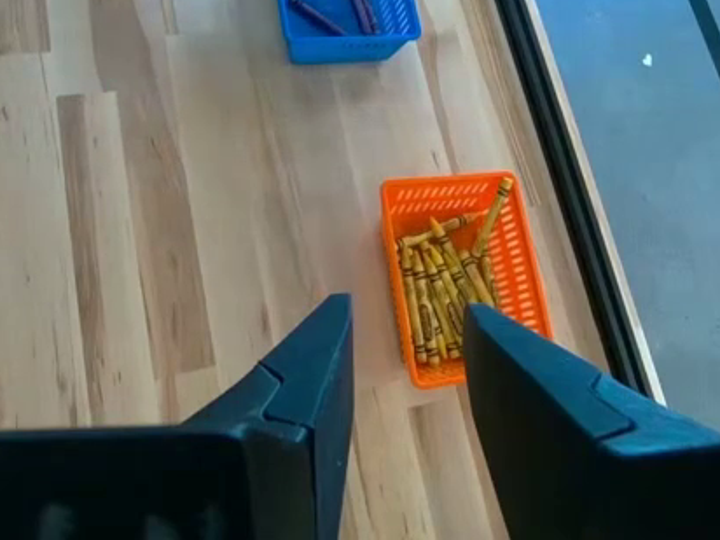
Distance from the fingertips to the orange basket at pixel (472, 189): 351 mm.
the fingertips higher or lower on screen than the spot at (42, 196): Lower.
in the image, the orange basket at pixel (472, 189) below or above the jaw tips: Above.
